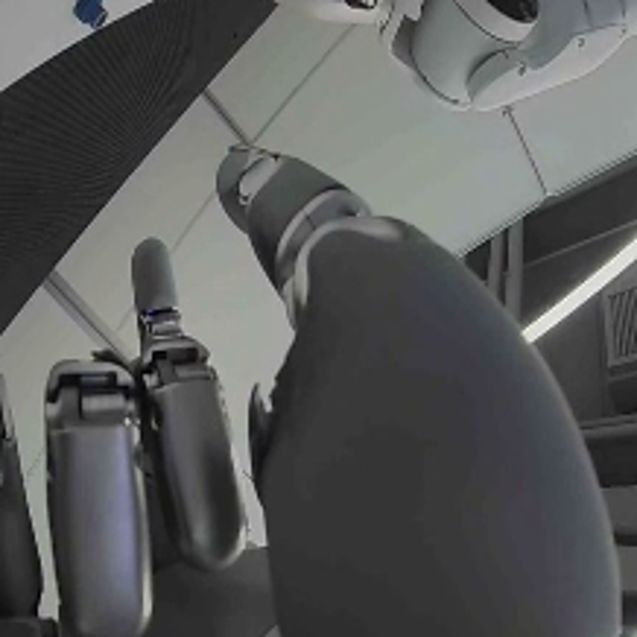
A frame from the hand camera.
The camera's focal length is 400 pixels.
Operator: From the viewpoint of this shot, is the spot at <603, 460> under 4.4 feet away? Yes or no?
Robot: No
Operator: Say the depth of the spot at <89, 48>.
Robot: Approx. 1.0 feet
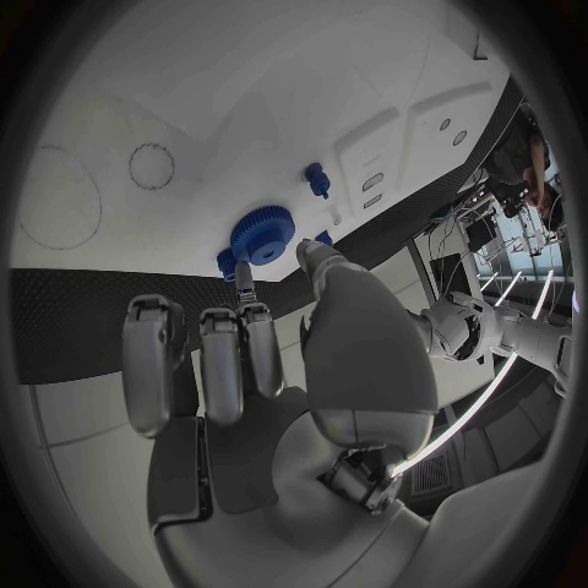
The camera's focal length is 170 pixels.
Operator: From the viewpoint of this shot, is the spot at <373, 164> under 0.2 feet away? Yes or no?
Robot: No
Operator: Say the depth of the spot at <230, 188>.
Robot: Approx. 0.3 feet
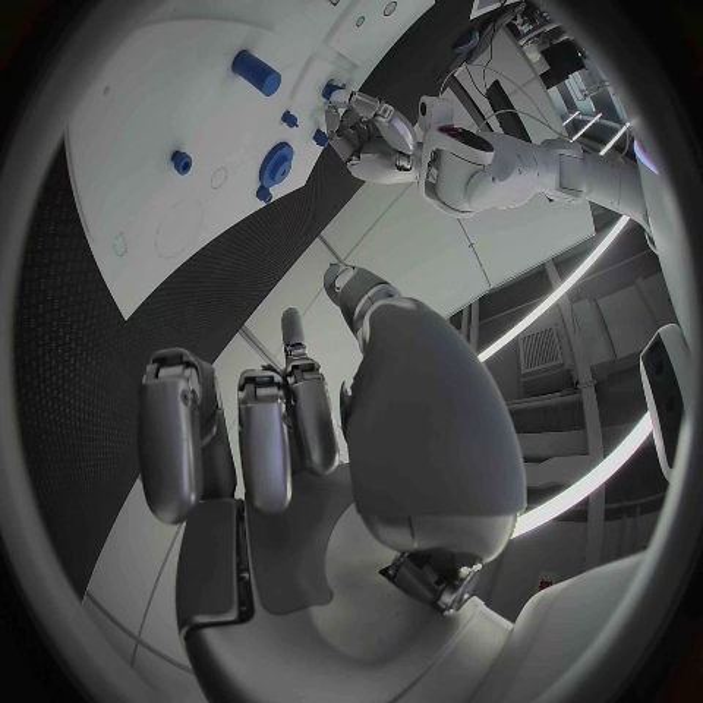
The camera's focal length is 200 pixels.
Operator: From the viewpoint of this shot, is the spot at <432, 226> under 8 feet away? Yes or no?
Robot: Yes
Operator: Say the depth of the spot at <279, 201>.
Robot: Approx. 1.2 feet
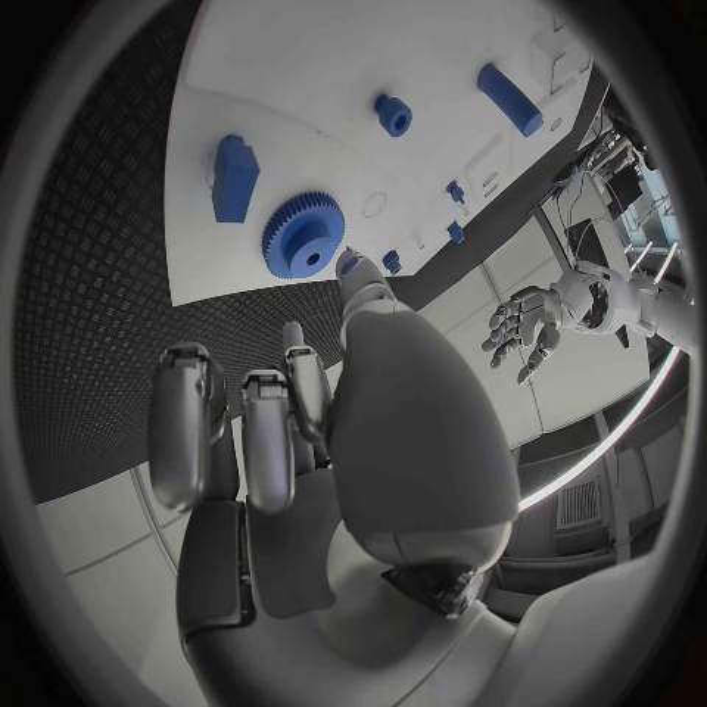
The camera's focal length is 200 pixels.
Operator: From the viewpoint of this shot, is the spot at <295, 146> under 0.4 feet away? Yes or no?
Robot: Yes
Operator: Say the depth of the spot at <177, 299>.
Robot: Approx. 0.4 feet
